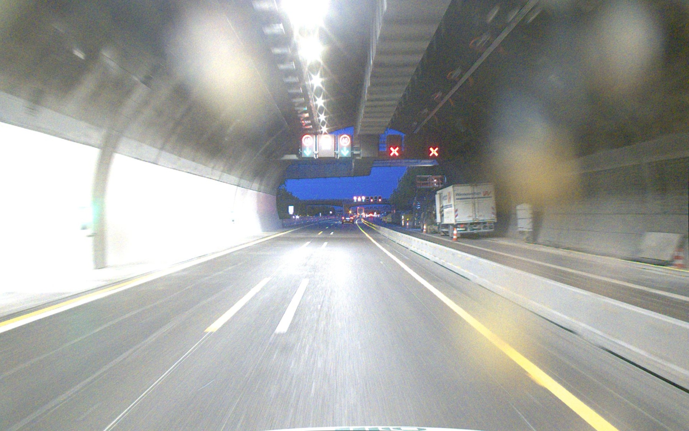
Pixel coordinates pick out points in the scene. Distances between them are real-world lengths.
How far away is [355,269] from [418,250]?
6.85 m

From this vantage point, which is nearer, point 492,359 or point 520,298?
point 492,359

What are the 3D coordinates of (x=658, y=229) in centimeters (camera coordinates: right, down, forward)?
(1014, 56, 1906)

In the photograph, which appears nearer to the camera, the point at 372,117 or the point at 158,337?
the point at 158,337

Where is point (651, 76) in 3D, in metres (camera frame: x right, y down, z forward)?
(8.64, -3.70, 16.62)

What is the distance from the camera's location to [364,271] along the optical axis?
15.6 metres

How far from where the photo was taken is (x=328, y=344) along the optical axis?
22.4 ft

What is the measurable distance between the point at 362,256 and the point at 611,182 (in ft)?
33.4

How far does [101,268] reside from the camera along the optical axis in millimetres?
15030

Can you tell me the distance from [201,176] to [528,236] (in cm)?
1678

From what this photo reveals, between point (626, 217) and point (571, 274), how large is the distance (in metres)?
7.97

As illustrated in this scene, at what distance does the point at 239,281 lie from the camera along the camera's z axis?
13.2 meters

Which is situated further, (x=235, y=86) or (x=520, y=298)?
(x=235, y=86)

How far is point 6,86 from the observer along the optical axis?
1011cm

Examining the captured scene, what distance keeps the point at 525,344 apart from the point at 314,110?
2794cm

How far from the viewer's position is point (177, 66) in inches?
630

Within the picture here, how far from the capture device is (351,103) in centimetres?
3585

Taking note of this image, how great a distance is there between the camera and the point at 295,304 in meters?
9.78

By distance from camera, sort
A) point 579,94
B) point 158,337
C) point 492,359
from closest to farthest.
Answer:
point 492,359, point 158,337, point 579,94

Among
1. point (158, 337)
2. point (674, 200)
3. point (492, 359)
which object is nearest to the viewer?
point (492, 359)

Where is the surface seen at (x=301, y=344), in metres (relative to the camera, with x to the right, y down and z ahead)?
(-0.57, 1.50, 6.87)

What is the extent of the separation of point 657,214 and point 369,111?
46.3ft

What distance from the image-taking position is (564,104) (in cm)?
2236
